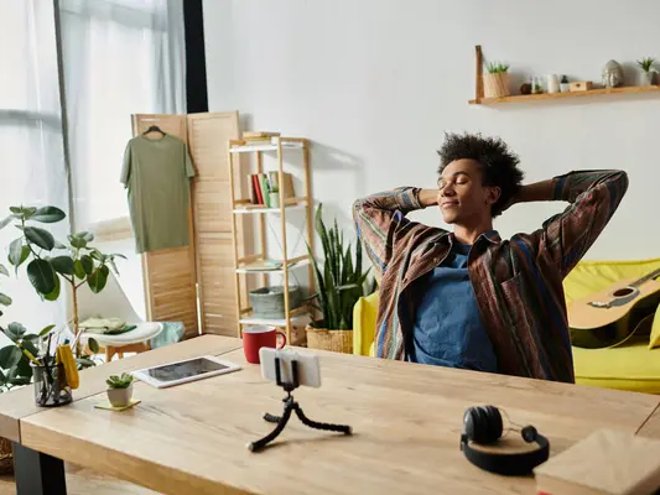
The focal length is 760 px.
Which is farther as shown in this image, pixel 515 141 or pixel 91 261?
pixel 515 141

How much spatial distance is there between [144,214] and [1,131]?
1.06 m

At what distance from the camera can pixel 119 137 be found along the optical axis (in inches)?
190

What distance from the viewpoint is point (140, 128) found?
481cm

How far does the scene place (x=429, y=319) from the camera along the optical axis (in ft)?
6.71

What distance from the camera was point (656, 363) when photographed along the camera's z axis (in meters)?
2.96

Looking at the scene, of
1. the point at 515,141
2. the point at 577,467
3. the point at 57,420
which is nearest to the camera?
the point at 577,467

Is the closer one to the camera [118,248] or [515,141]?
[515,141]

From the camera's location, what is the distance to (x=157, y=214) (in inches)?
193

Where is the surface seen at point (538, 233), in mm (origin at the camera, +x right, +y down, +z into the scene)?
(575, -39, 2088)

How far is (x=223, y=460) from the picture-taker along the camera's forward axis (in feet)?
3.98

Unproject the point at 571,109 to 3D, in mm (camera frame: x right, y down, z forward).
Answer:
(1252, -716, 3915)

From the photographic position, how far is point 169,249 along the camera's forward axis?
5.04m

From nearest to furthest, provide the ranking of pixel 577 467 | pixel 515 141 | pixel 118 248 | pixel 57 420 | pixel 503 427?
pixel 577 467 → pixel 503 427 → pixel 57 420 → pixel 515 141 → pixel 118 248

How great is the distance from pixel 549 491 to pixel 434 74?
3.62 metres

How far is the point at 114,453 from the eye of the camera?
1.31 m

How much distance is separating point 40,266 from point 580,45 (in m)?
2.80

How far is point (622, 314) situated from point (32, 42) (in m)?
3.36

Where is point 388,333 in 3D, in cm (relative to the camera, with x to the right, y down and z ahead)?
(16, 24, 213)

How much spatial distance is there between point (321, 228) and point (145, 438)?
10.4 ft

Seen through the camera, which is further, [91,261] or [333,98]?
[333,98]

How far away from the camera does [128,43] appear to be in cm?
492

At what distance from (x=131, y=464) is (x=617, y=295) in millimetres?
2729
